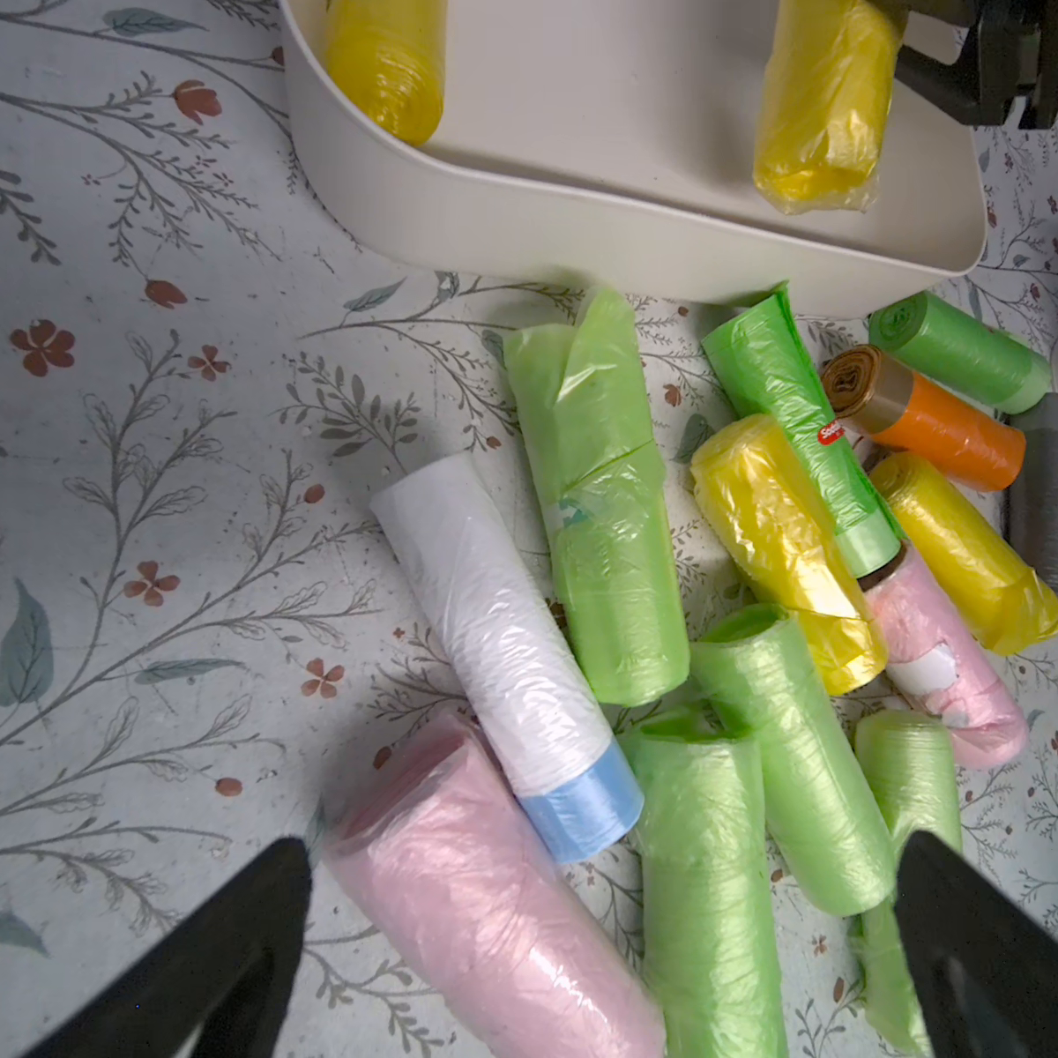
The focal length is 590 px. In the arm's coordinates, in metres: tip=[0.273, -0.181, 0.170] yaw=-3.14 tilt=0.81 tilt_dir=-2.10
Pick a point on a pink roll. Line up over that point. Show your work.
Pink roll: pixel (437, 857)
Where the gripper would land: (430, 759)
Offset right in the image ≈ 0.002 m
Offset up in the image ≈ -0.027 m
Image right, in the arm's axes = (cos(yaw), sin(yaw)) = (cos(-3.14), sin(-3.14)) = (-1.000, -0.002)
Image up, in the arm's axes = (-sin(yaw), cos(yaw)) = (0.002, -1.000)
Move = offset right · image right + offset up · image up = 0.002 · (-1.000, -0.002) + (-0.027) · (0.002, -1.000) = (-0.002, 0.027) m
Target = tip + move = (0.273, -0.181) + (-0.002, 0.027) = (0.271, -0.154) m
Distance to move = √((-0.002)² + 0.027²) = 0.027 m
Lined up before the move (within 0.02 m)? 0.027 ≥ 0.02, so no
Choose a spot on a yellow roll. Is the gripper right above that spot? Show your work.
Yellow roll: pixel (755, 494)
Where the gripper would land: (430, 759)
Offset right in the image ≈ 0.141 m
Offset up in the image ≈ 0.101 m
Image right, in the arm's axes = (cos(yaw), sin(yaw)) = (cos(-3.14), sin(-3.14)) = (-1.000, -0.002)
Image up, in the arm's axes = (-sin(yaw), cos(yaw)) = (0.002, -1.000)
Move = offset right · image right + offset up · image up = 0.141 · (-1.000, -0.002) + 0.101 · (0.002, -1.000) = (-0.141, -0.101) m
Target = tip + move = (0.273, -0.181) + (-0.141, -0.101) = (0.132, -0.282) m
Distance to move = √((-0.141)² + (-0.101)²) = 0.173 m
Lined up (within 0.02 m)? 0.173 ≥ 0.02, so no
